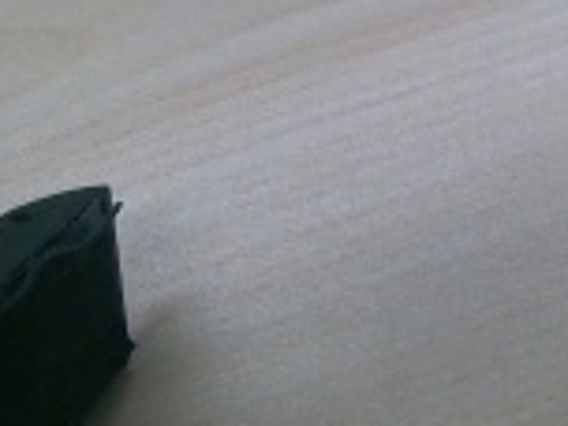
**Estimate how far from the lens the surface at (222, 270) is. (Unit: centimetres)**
about 11.0cm

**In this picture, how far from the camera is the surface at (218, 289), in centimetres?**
about 10.9cm

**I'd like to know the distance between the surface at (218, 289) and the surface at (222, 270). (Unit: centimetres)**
about 0.3cm

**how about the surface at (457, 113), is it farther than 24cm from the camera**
no

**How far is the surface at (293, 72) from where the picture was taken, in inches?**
about 4.8in

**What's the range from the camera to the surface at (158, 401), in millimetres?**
about 103mm

